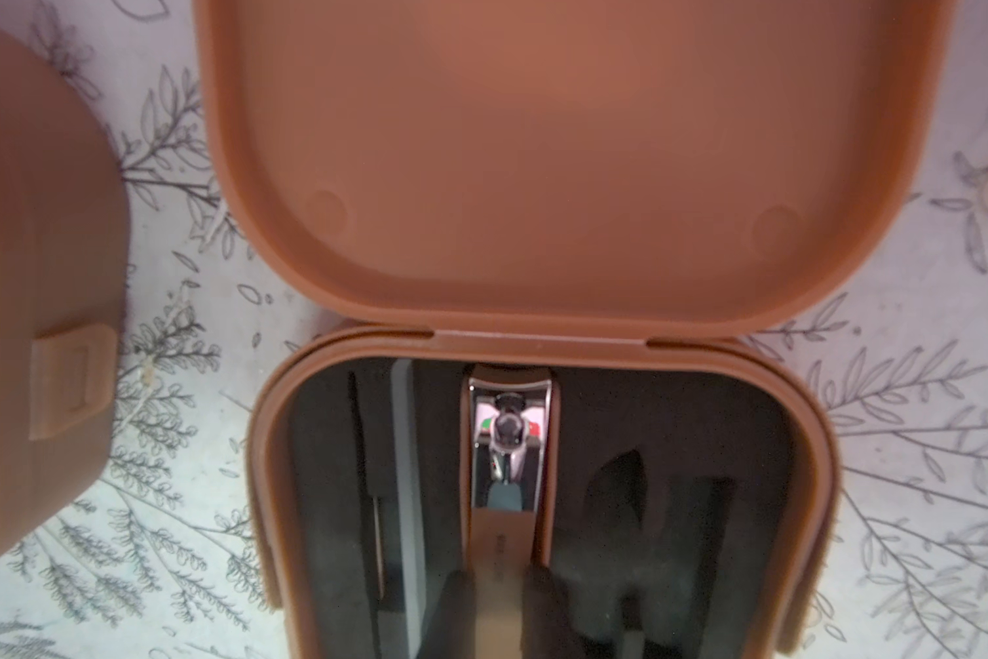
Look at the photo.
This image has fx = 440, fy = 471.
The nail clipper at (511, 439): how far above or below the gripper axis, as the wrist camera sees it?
up by 1.4 inches
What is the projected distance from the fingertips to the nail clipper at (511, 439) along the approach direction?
0.2 inches
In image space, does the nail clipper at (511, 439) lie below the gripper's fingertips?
no
